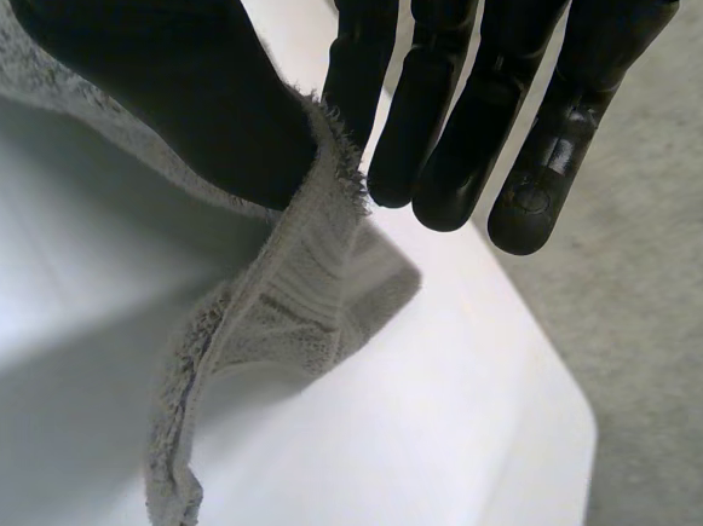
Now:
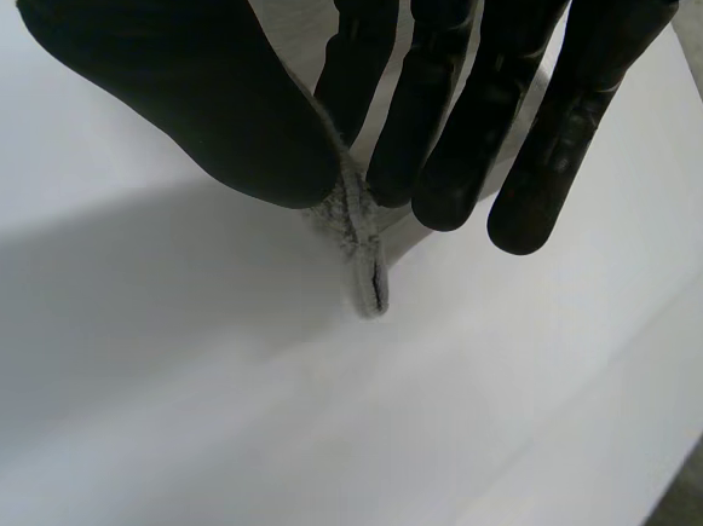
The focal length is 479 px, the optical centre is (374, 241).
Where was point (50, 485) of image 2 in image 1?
out of view
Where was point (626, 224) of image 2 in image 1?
[446, 396]
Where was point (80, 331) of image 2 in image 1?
out of view
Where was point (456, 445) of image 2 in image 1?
out of view
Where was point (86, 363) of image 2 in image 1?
out of view
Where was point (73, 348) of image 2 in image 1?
out of view
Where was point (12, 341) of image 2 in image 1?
out of view
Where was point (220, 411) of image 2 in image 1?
out of view
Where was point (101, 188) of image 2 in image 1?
out of view
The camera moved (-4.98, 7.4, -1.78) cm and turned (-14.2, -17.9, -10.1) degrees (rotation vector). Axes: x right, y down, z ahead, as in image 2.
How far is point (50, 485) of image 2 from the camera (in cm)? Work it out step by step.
Same point in image 1: out of view, so can't triangulate
Estimated depth ≈ 18.2 cm
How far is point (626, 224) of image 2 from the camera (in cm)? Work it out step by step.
Same point in image 1: (446, 396)
Lens distortion: small
Without the rotation = (446, 396) rotated by (14.2, 17.9, 10.1) degrees = (583, 304)
Shift in y = 304 - 224 = 80 px
Pixels from centre = 304 - 241 = 63 px
Depth = (focal length · move down - pixels from centre · move ahead) / shift = (479 · 7.4 - 63 · (-1.78)) / 80 = (3544.6 - (-112.14)) / 80 = 3656.74 / 80 = 45.7 cm
